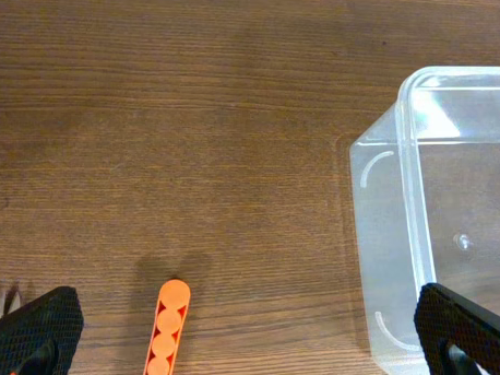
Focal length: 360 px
- If the photo were flipped vertically, which side would the orange strip be on, right or left?
[A] left [B] right
- A
- Turning the picture 90 degrees clockwise into portrait, which half would hold the orange strip, the bottom or top?
[A] bottom [B] top
- B
- If this photo were flipped left-to-right, on which side would the container at (474, 160) appear, right or left?
[A] right [B] left
- B
- Would you be wrong to say the container at (474, 160) is in neither the centre nor the left of the picture?
[A] yes [B] no
- B
